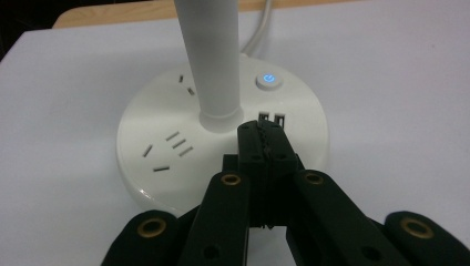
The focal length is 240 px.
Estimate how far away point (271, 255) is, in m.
0.117
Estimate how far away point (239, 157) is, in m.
0.080
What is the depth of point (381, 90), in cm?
18.5
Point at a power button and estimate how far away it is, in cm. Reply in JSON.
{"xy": [268, 79], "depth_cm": 14.8}
